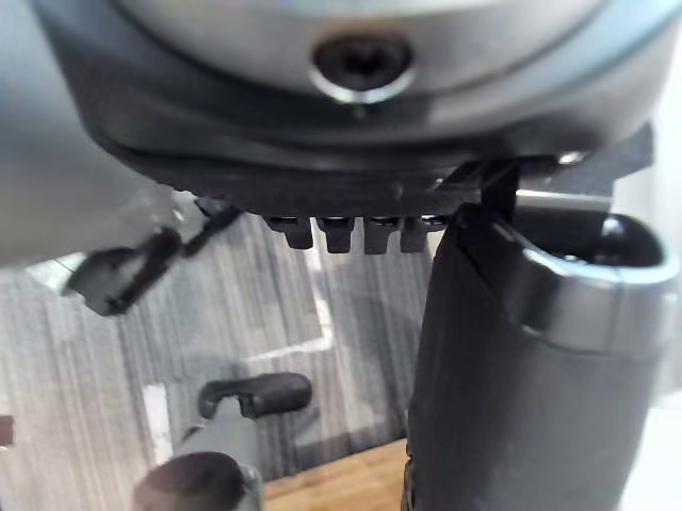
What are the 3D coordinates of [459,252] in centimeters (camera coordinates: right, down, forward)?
(1.9, -0.4, 5.8)

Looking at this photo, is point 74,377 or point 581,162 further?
point 74,377

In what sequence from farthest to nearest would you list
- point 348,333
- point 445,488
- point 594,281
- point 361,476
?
point 348,333 → point 361,476 → point 445,488 → point 594,281

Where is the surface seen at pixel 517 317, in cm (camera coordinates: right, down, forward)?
(2.4, 0.7, 4.7)

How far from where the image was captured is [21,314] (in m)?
0.53

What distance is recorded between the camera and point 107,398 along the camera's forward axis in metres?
0.57

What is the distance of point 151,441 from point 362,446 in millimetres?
400

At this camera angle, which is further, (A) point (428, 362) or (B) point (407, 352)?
(B) point (407, 352)

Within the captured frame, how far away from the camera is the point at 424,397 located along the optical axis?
70mm

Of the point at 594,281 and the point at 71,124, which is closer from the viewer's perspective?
the point at 594,281

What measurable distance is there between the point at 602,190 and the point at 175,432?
73.1cm

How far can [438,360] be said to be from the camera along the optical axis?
0.209 ft

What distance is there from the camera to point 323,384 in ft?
2.06

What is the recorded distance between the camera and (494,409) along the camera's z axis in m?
0.05

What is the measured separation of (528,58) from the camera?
0.04 metres

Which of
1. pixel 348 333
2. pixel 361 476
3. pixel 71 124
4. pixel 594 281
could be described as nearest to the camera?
pixel 594 281

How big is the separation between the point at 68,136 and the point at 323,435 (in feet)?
2.05

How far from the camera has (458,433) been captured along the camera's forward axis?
0.06m

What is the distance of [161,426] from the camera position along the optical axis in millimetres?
590

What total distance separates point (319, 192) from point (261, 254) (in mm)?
541

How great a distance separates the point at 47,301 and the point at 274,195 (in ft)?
2.27

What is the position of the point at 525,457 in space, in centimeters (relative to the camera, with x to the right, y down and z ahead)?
(2.7, 2.9, 5.1)

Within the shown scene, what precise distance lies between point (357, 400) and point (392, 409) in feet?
0.25
